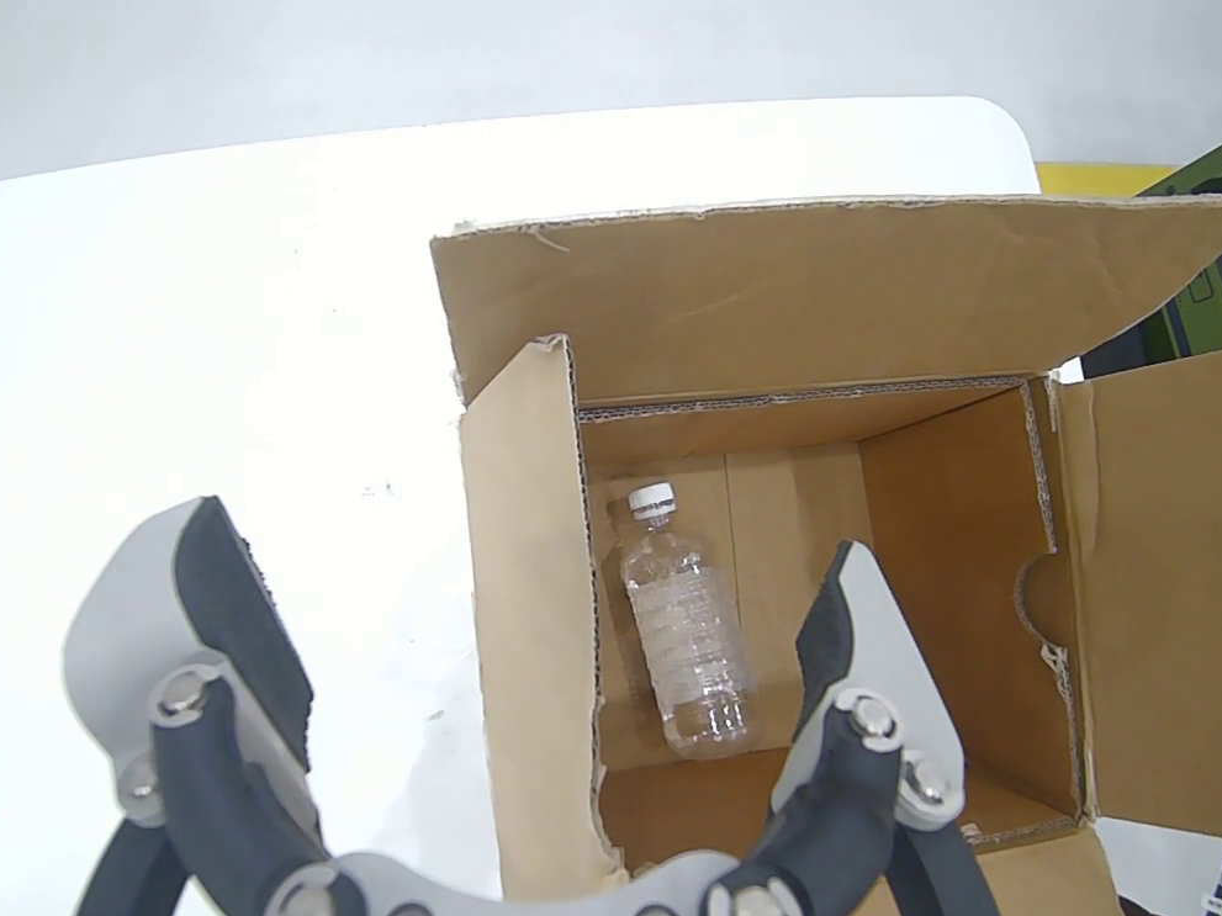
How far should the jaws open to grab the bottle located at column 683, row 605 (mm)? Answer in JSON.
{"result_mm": 67}
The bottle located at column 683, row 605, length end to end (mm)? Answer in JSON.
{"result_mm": 199}
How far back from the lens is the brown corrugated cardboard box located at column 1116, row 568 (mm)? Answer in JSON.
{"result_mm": 269}
